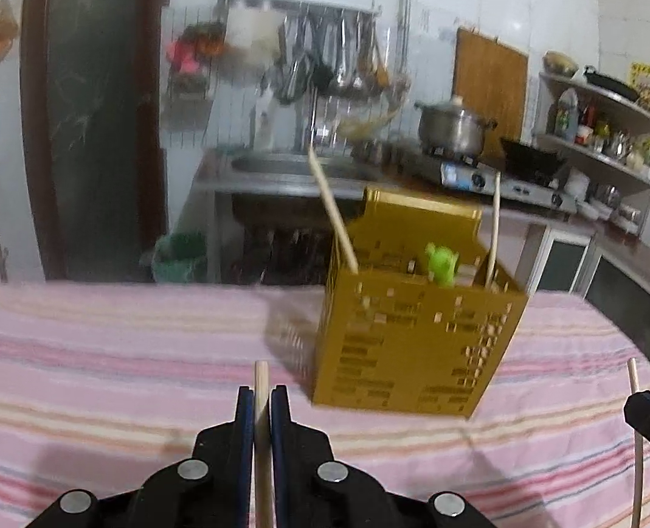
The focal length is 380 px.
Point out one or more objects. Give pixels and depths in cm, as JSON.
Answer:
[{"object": "gold caddy", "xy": [414, 339], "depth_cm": 27.1}]

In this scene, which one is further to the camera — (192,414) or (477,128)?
(477,128)

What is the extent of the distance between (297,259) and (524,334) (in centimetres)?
105.9

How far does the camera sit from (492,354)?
0.279 meters

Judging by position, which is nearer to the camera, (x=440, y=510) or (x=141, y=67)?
(x=440, y=510)

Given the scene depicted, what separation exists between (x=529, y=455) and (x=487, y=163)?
1390 millimetres

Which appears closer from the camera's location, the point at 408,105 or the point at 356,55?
the point at 356,55

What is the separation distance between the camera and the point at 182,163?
55.58 inches

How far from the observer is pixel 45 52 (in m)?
1.050

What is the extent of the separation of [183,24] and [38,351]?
4.491 feet

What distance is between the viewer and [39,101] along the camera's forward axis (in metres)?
1.134

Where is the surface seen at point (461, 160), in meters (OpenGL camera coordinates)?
(0.489, 0.368, -1.240)

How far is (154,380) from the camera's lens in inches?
11.21

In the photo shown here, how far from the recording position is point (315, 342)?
369 millimetres

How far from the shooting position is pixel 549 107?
161.3 cm

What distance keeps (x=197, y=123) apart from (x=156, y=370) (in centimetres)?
129.1

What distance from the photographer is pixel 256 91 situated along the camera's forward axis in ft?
4.420

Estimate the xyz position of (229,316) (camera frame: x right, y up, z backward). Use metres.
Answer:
(-0.100, -0.055, -0.385)
